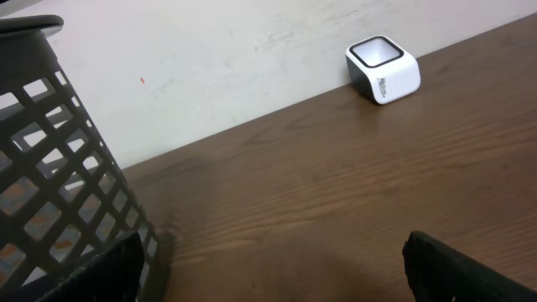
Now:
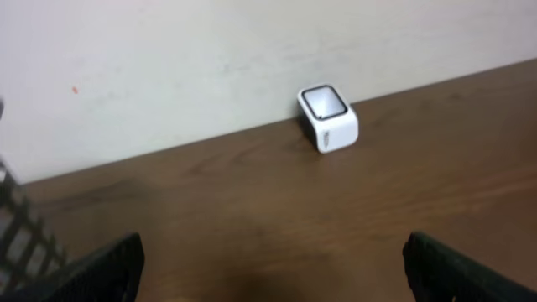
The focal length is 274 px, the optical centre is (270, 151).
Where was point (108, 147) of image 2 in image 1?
[174, 132]
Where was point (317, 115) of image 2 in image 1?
[369, 64]
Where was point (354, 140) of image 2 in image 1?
[417, 86]
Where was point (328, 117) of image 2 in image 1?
[382, 64]
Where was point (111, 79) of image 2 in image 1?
[171, 65]
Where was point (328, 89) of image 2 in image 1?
[379, 40]
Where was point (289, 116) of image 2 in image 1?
[343, 82]
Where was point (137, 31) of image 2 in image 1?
[188, 16]
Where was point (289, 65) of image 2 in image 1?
[333, 25]
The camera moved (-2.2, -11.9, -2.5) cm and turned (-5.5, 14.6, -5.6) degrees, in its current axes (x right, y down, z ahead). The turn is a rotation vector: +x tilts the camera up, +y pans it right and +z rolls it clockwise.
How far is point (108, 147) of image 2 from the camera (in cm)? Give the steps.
In image 1: (174, 132)
Lens distortion: small
With the camera's turn undone = (174, 132) rotated by (5.5, -14.6, 5.6) degrees = (88, 86)
Parallax in y = 86 − 147 = -61 px
Pixels from centre = 86 − 151 = -65 px
Depth = (focal length × move down − pixels from centre × move ahead) / parallax = (274 × (-11.9) − (-65) × (-2.5)) / (-61) = (-3260.6 − 162.5) / (-61) = -3423.1 / (-61) = 56.1 cm
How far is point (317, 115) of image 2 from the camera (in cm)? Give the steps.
In image 1: (369, 64)
Lens distortion: small
With the camera's turn undone = (369, 64) rotated by (5.5, -14.6, 5.6) degrees = (306, 47)
Parallax in y = 47 − 115 = -68 px
Pixels from centre = 47 − 151 = -104 px
Depth = (focal length × move down − pixels from centre × move ahead) / parallax = (274 × (-11.9) − (-104) × (-2.5)) / (-68) = (-3260.6 − 260) / (-68) = -3520.6 / (-68) = 51.8 cm
